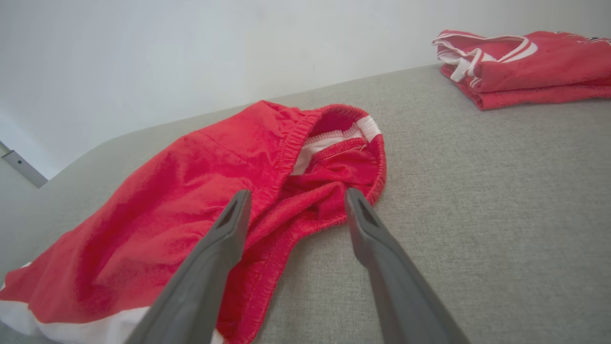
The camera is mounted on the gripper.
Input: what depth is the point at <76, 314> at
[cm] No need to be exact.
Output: Around 16cm.
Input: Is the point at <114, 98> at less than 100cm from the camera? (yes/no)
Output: Yes.
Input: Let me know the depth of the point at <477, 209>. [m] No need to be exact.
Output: The camera is 0.15m from the point at <477, 209>.
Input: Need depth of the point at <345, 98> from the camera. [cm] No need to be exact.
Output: I'd say 33cm.
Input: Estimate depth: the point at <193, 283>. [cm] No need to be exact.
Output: That's 7cm.
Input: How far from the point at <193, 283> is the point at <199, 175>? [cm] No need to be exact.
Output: Somewhere around 16cm.
